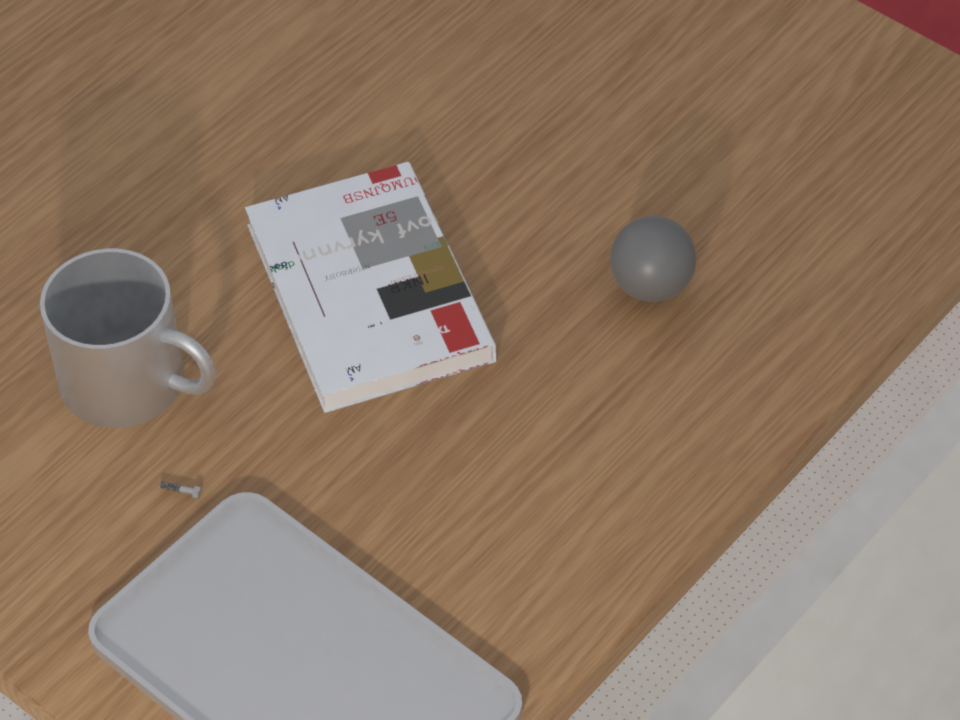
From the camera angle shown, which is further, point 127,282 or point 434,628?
point 127,282

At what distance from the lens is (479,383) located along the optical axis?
1.876 m

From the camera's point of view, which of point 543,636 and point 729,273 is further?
point 729,273

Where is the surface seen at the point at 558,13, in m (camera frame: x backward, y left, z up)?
(-2.103, -0.062, 0.273)

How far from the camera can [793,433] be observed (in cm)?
184.3

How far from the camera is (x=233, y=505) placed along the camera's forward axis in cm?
181.0

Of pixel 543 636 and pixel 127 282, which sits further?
pixel 127 282

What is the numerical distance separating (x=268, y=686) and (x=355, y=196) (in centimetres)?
41.0

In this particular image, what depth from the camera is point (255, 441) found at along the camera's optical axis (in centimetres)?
184.8

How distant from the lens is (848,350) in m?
1.887

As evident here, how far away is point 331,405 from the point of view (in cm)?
186.2

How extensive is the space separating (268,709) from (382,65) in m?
0.582

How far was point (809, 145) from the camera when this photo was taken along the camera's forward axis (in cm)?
201.0

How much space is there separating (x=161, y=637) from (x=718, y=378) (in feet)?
1.414

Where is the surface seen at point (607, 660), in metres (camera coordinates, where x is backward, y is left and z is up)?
(-1.740, -0.083, -0.196)

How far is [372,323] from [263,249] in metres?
0.107

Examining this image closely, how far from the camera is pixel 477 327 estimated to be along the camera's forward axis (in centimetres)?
188.1
